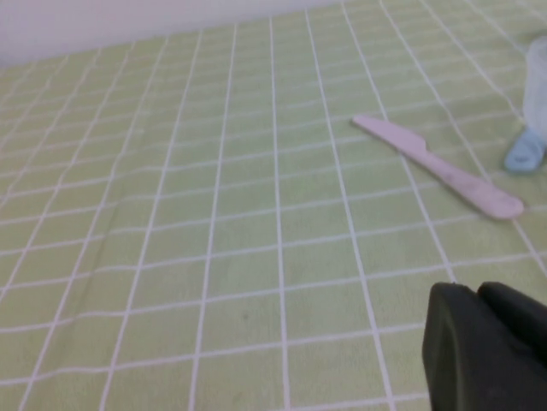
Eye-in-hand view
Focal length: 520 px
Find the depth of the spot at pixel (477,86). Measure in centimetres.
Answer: Around 47.9 centimetres.
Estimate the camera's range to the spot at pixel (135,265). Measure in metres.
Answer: Around 0.373 metres.
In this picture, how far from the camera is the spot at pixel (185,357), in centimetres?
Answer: Around 29.7 centimetres.
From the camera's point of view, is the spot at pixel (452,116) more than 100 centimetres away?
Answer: No.
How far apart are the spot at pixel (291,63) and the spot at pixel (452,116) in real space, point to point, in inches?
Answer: Around 9.2 inches.
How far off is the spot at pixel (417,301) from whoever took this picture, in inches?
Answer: Around 11.6 inches.
